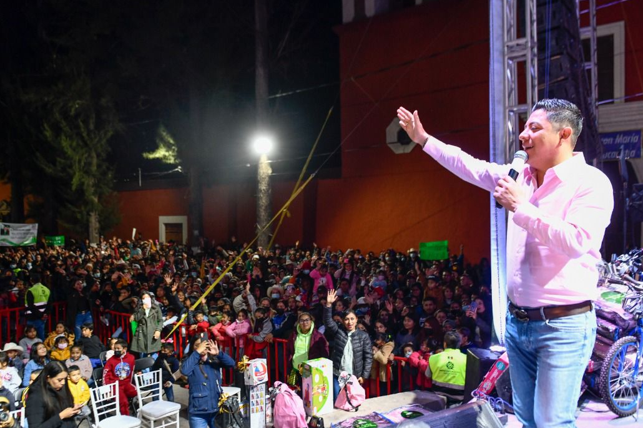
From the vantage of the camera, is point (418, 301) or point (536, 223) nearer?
point (536, 223)

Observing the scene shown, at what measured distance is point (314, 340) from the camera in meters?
6.56

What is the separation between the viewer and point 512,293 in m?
2.25

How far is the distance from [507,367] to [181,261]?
12196mm

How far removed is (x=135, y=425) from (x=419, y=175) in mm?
11017

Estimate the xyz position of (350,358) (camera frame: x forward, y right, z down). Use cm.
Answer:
(598, 32, 159)

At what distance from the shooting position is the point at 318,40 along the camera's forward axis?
68.3ft

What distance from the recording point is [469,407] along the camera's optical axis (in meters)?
2.85

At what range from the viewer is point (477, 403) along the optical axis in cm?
289

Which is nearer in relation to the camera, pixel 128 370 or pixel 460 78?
pixel 128 370

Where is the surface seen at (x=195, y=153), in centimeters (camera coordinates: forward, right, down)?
(2071, -476, -227)

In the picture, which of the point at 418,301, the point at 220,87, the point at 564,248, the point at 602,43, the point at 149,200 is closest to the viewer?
the point at 564,248

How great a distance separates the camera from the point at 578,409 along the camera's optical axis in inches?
175

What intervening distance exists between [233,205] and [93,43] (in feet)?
28.2

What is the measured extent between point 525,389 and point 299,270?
1014cm

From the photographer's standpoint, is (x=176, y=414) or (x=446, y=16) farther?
(x=446, y=16)

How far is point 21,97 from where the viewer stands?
895 inches

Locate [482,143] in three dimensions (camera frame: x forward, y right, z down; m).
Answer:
(13.97, 4.05, -1.78)

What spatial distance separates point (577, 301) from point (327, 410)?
2981 mm

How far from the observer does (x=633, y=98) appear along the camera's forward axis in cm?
1227

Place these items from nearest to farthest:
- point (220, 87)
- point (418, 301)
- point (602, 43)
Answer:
point (418, 301) → point (602, 43) → point (220, 87)

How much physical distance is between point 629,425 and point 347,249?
12.7 meters

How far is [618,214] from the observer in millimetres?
12295
